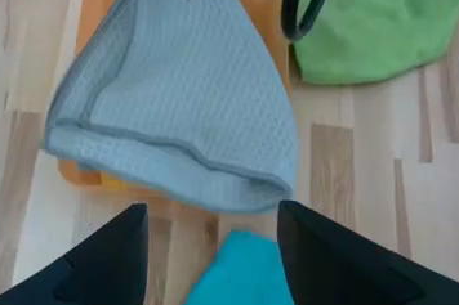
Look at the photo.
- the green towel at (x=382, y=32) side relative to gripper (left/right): right
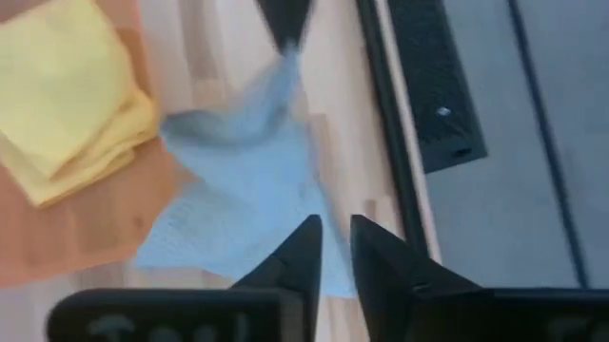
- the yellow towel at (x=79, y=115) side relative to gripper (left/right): left
